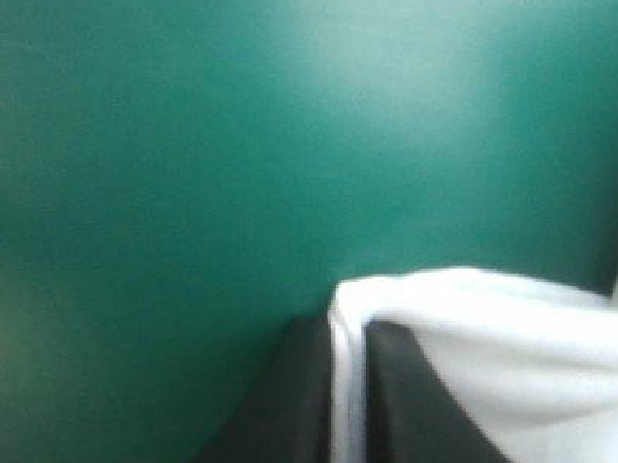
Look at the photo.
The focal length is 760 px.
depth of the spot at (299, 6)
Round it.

10 cm

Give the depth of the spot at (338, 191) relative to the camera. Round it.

11 cm

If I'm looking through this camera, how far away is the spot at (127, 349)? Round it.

12 cm

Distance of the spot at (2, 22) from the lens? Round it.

10 cm

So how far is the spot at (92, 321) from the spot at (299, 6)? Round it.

6 cm

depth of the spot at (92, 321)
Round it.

12 cm

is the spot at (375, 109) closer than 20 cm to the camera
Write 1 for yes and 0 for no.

1

